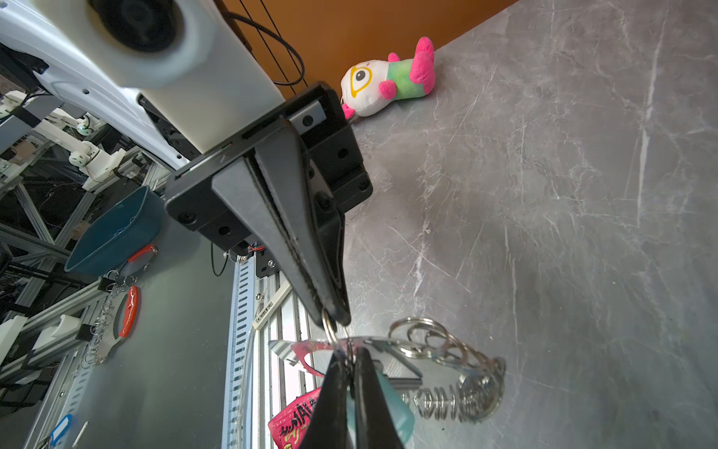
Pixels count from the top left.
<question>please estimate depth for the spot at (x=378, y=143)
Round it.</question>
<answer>The depth is 49 cm.</answer>
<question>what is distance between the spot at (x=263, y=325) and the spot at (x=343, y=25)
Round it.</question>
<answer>They're about 59 cm apart.</answer>
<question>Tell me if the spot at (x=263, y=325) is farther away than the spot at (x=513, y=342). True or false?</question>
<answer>true</answer>
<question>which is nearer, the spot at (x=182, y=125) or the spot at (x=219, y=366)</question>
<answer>the spot at (x=182, y=125)</answer>
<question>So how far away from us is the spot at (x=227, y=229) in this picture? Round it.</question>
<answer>15 cm or so.</answer>
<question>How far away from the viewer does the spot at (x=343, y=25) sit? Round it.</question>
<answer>Approximately 56 cm.</answer>
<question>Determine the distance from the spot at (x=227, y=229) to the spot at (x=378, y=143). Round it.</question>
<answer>I get 39 cm.</answer>
